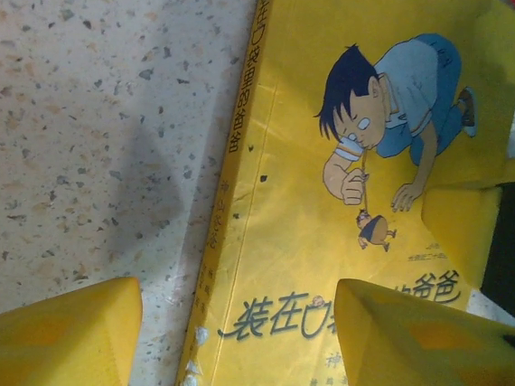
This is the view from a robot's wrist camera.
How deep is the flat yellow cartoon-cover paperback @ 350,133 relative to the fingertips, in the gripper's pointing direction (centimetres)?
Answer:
6.0 centimetres.
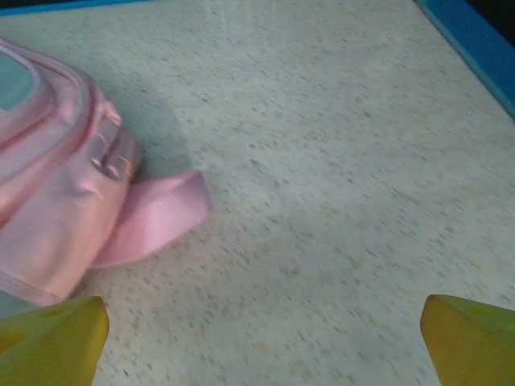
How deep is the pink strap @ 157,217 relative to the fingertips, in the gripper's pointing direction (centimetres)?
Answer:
9.0 centimetres.
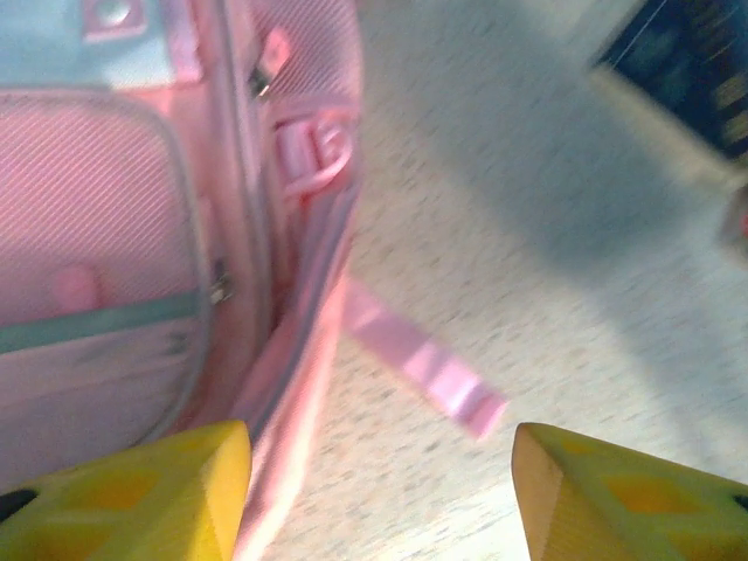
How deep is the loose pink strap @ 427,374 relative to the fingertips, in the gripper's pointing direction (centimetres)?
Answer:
12.9 centimetres.
